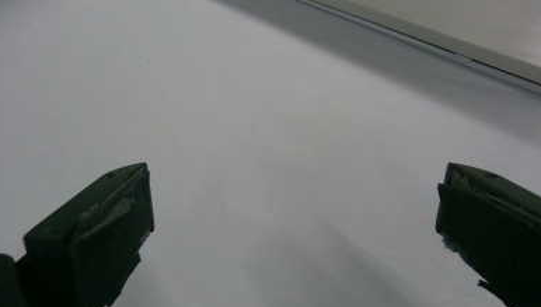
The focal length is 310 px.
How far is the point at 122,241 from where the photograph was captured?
72 millimetres

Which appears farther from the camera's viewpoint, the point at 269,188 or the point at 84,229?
the point at 269,188

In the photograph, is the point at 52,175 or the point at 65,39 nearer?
the point at 52,175

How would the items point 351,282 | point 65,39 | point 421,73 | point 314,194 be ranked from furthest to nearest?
point 65,39 → point 421,73 → point 314,194 → point 351,282

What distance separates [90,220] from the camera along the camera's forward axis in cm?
6.2

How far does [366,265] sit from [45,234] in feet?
0.39

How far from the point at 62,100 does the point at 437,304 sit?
0.25m

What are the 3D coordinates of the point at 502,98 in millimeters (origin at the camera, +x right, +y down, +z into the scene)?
(141, -33, 186)

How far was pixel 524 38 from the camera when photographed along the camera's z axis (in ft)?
0.64

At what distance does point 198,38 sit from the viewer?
250mm

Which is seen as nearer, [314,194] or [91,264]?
[91,264]

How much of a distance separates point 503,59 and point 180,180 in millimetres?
206

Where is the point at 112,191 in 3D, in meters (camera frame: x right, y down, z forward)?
(-0.037, 0.009, 0.072)

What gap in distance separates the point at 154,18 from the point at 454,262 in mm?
287

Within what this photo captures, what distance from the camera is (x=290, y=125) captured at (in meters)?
0.18

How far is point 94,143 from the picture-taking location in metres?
0.18

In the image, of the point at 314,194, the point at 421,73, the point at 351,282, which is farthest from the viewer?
the point at 421,73

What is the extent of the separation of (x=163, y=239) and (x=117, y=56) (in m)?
0.17

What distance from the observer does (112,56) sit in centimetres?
24.0

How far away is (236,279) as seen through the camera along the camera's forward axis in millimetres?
131

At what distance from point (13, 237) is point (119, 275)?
0.12 m

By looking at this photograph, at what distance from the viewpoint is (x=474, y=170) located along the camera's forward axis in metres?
0.08

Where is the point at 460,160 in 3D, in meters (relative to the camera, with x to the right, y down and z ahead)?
(0.100, 0.004, 0.161)
